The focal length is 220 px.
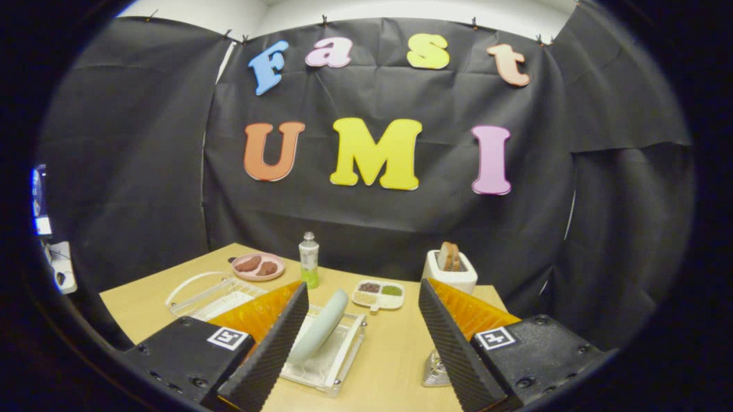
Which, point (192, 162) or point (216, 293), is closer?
point (216, 293)

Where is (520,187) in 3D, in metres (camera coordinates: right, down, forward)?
(0.617, -0.076, 0.736)

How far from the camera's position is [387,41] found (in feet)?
2.35

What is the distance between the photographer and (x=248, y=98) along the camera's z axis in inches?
33.70

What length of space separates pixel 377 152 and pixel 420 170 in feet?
0.59

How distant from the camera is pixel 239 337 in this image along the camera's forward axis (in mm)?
60

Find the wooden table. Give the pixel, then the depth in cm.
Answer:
[389, 356], 35.6 cm

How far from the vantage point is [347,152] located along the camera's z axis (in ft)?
2.73

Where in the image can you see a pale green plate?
(323, 325)

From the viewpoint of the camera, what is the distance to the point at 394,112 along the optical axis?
2.552 ft

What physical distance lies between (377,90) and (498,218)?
2.479ft

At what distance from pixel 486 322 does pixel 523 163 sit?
894mm

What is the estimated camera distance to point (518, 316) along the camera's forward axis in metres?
0.80

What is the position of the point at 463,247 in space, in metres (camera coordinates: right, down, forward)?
(0.381, 0.191, 0.814)

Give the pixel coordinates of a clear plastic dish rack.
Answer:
(336, 367)

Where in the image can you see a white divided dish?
(378, 294)

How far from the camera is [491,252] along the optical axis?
0.80 m

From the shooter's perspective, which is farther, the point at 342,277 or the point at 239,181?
the point at 239,181

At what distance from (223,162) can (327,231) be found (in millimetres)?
634

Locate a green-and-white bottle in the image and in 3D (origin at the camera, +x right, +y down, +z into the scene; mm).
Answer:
(309, 259), at (-172, 187, 644)

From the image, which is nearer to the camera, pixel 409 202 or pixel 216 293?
pixel 216 293

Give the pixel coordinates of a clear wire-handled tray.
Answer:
[205,294]

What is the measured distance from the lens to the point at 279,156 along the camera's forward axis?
87.9 centimetres
